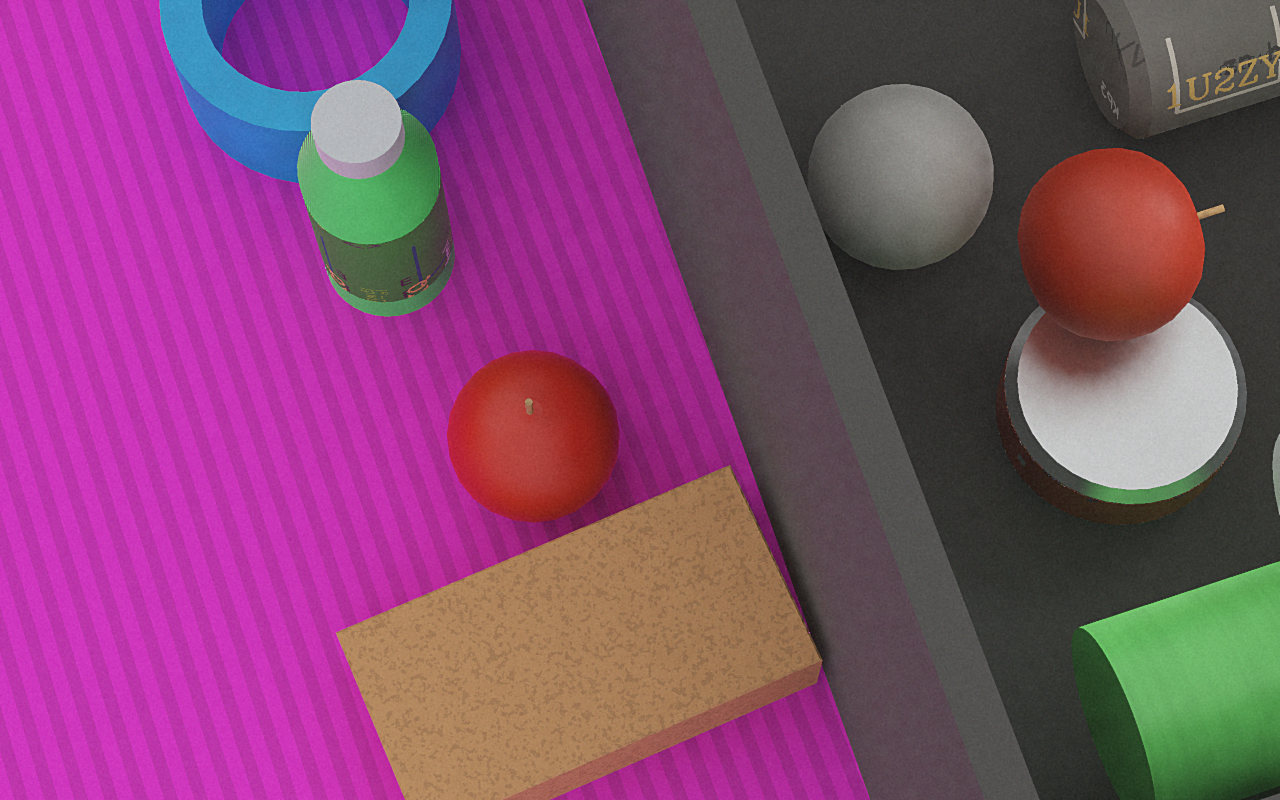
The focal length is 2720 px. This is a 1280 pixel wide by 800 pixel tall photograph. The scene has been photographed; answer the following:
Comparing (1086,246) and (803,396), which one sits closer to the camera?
(803,396)

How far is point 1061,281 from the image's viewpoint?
2.996 feet

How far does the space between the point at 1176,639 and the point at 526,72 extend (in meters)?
0.342

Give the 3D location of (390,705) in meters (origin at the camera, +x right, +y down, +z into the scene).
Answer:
(-0.084, 0.103, 0.919)

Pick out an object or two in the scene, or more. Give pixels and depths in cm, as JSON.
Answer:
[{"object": "ball", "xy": [900, 176], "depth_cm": 94.8}, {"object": "bottle", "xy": [376, 200], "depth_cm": 91.5}]

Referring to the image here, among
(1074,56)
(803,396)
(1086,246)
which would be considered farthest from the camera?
(1074,56)

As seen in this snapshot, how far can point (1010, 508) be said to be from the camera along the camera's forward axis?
975 millimetres

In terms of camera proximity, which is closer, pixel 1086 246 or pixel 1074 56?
pixel 1086 246

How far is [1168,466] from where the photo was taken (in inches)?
37.14

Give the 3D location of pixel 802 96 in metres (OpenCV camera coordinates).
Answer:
(0.061, -0.115, 1.027)

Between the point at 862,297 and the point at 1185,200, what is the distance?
0.448 ft

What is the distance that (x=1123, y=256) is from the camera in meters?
0.902

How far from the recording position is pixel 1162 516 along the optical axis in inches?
38.10

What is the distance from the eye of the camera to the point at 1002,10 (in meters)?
1.038

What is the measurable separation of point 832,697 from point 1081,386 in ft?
0.458

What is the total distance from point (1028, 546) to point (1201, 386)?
8.3 cm

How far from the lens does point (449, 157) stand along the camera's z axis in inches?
40.30

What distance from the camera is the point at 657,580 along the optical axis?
3.060 ft
